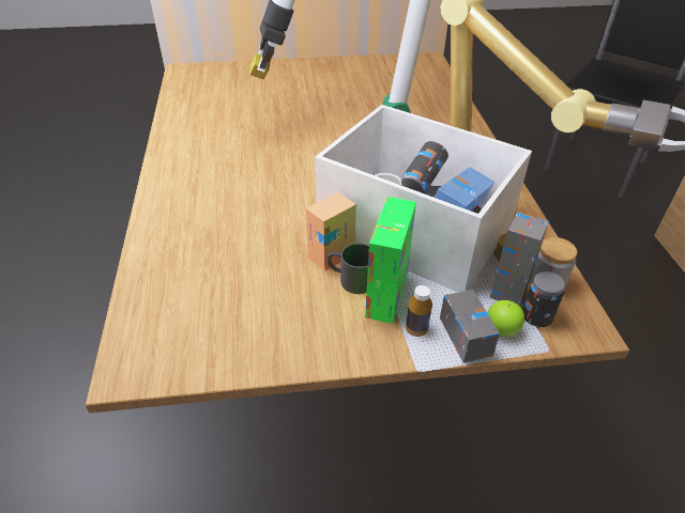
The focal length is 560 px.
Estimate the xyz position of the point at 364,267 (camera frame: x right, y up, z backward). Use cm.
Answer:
(4.7, -2.4, -120.9)

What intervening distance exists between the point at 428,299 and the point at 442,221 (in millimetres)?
171

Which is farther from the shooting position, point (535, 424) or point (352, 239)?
point (535, 424)

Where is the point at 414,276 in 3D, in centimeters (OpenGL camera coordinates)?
(16.7, -4.6, -130.7)

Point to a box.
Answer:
[518, 258]

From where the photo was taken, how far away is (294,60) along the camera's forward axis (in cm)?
218.1

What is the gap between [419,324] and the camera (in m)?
1.15

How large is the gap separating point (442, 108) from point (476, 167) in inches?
22.94

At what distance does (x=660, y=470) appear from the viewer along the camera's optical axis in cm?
171.2

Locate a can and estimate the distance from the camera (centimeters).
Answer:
(425, 167), 128.8 centimeters

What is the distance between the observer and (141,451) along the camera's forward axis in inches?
68.49

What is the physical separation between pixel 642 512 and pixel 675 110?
1.14m

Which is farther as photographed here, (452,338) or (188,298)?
(188,298)

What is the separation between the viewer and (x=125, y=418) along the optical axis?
1824 mm

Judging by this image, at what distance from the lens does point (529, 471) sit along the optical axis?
1.71m

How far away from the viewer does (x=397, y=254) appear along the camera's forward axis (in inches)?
41.97

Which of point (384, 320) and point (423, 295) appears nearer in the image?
point (423, 295)

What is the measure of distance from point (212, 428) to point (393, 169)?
1.00 metres

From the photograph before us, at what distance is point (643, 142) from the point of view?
1.17 meters
